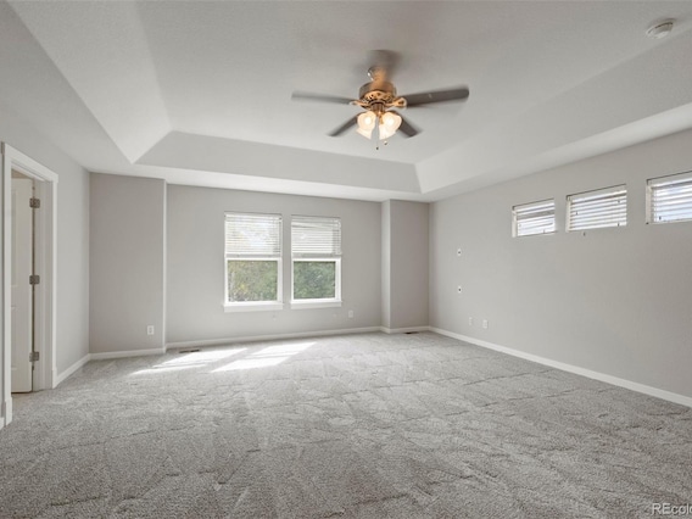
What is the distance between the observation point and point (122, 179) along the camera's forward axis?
476cm

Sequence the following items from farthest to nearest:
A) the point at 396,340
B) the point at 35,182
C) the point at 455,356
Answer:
the point at 396,340, the point at 455,356, the point at 35,182

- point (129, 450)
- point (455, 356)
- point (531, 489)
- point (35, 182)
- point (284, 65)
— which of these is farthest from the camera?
point (455, 356)

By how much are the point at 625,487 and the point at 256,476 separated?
2.11 m

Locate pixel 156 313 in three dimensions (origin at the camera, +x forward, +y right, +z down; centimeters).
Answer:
(491, -264, 76)

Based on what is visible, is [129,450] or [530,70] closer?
[129,450]

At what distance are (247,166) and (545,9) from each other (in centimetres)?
355

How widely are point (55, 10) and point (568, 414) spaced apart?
4.46 meters

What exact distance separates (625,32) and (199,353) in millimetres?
5481

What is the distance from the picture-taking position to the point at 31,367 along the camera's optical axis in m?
3.46

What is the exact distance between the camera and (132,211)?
480 centimetres

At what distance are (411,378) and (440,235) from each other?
3230mm

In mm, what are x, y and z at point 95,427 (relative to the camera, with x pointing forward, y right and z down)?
(2717, -1935, 1295)

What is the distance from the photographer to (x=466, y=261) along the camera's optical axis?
5.88 metres

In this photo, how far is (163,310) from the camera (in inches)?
195

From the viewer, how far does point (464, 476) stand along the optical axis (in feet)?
6.94

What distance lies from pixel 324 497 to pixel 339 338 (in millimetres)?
4129

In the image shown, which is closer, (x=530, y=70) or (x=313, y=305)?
(x=530, y=70)

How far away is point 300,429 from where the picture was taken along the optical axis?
2706mm

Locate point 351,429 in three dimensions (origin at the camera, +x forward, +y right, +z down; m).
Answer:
(2.71, 0.04, 1.30)

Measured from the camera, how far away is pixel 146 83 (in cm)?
295

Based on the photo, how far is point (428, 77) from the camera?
3.01 meters

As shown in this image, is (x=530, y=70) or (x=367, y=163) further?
(x=367, y=163)
